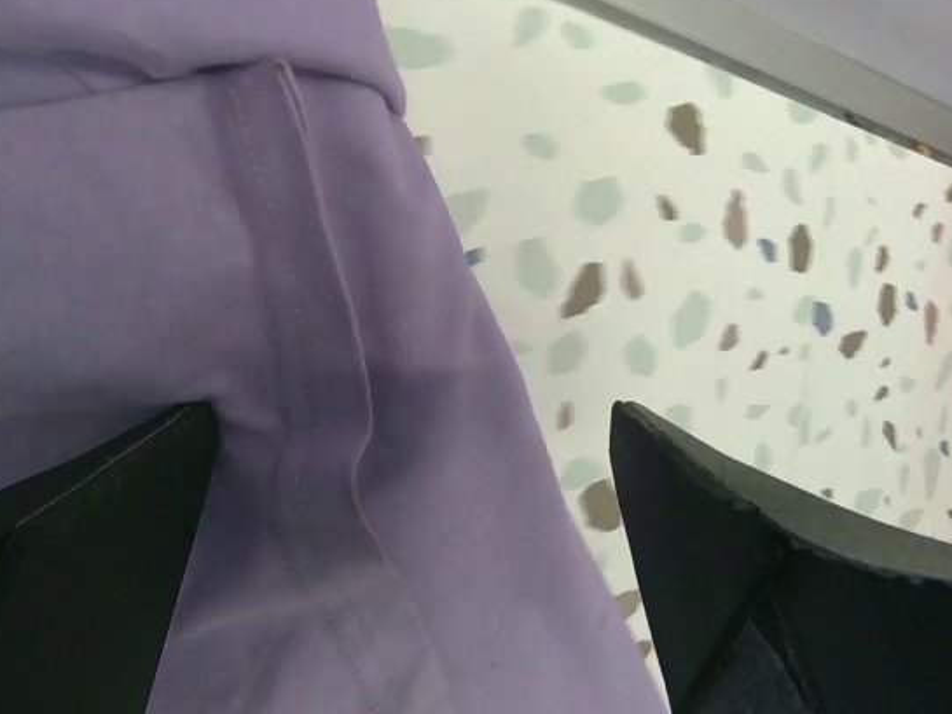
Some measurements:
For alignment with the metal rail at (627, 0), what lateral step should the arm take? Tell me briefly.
Approximately 6.5 cm right.

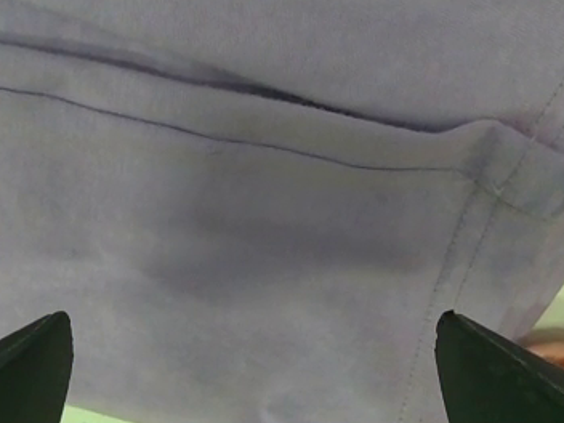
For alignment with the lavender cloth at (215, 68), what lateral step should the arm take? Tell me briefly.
Approximately 0.9 cm left.

